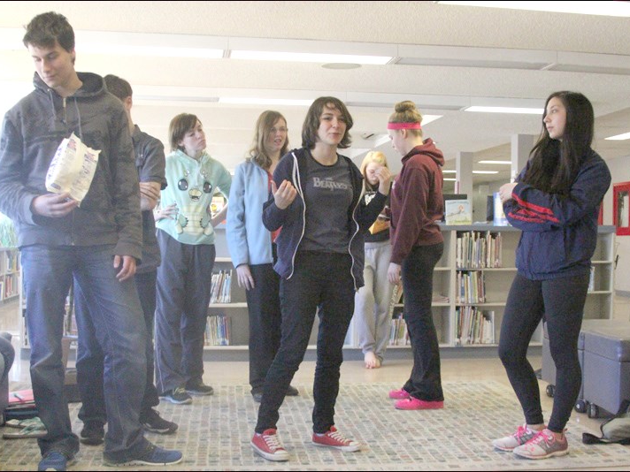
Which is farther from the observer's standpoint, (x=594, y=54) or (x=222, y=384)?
(x=594, y=54)

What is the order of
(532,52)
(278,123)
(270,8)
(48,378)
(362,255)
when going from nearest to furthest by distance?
(48,378)
(362,255)
(278,123)
(270,8)
(532,52)

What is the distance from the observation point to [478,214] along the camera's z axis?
58.0ft

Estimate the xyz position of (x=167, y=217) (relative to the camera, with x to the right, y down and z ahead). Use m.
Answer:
(-0.74, -0.09, 3.47)

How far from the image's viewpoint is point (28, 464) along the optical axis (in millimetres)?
2312

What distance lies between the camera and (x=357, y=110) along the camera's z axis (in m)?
8.60

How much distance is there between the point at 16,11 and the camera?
15.5ft

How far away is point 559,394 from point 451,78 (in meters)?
4.78

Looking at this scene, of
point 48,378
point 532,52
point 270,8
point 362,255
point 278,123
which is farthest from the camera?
point 532,52

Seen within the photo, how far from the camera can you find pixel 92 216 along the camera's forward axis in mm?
2278

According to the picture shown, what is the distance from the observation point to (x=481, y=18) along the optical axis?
15.9 ft

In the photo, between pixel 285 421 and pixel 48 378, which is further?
pixel 285 421

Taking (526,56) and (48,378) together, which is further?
(526,56)

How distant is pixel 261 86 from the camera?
7.22 meters

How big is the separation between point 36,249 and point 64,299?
0.62 feet

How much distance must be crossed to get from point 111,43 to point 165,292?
272 centimetres

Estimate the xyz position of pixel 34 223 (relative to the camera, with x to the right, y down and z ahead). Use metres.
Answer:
(-0.88, -0.04, 2.17)

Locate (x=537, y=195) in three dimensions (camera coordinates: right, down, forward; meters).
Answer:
(0.81, -0.15, 2.50)

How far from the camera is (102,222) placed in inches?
90.5

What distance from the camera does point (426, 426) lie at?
2958mm

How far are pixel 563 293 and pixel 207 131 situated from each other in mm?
8814

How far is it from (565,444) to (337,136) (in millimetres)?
1417

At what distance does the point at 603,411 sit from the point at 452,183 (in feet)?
68.1
